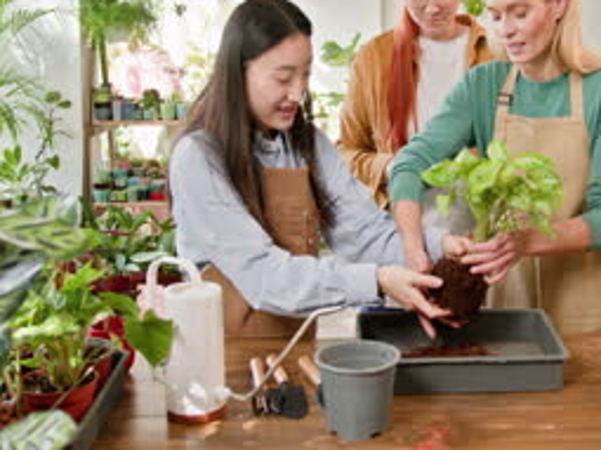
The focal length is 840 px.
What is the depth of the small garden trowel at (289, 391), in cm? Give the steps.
Endpoints: (276, 355), (276, 415)
Actual span ≈ 10.3 cm
Span in the image = 415 − 355 = 60 px
Depth = focal length × actual span ÷ span in the image = 840 × 10.3 ÷ 60 = 144.2 cm
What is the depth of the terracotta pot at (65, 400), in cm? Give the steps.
Endpoints: (24, 405), (102, 381)
Actual span ≈ 12.3 cm
Span in the image = √((102 − 24)² + (405 − 381)²) = 82 px
Depth = focal length × actual span ÷ span in the image = 840 × 12.3 ÷ 82 = 126.0 cm
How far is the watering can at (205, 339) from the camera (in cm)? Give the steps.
Endpoints: (161, 257), (341, 310)
Actual span ≈ 30.7 cm
Span in the image = √((341 − 161)² + (310 − 257)²) = 188 px
Depth = focal length × actual span ÷ span in the image = 840 × 30.7 ÷ 188 = 137.2 cm
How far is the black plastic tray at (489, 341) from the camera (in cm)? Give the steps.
Endpoints: (361, 338), (562, 338)
Actual span ≈ 35.8 cm
Span in the image = 562 − 361 = 201 px
Depth = focal length × actual span ÷ span in the image = 840 × 35.8 ÷ 201 = 149.6 cm
